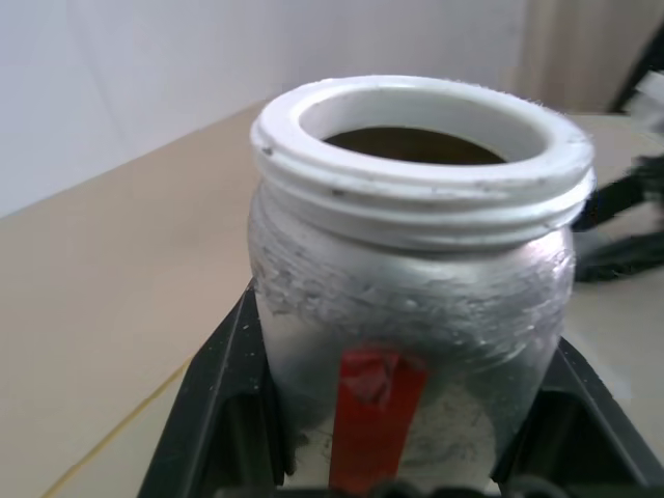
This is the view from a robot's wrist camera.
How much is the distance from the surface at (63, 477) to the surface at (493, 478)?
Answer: The distance separating the surface at (63, 477) and the surface at (493, 478) is roughly 0.231 m.
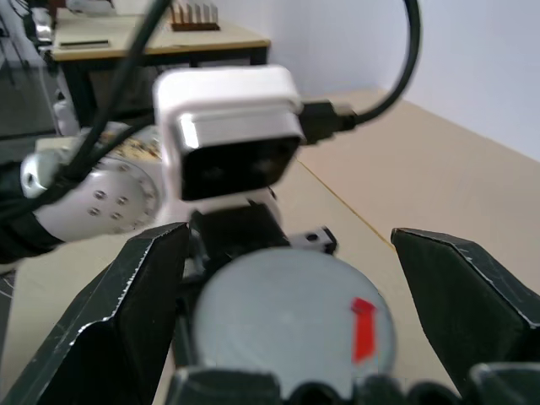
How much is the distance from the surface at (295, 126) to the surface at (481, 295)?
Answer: The distance separating the surface at (295, 126) and the surface at (481, 295) is roughly 0.075 m.
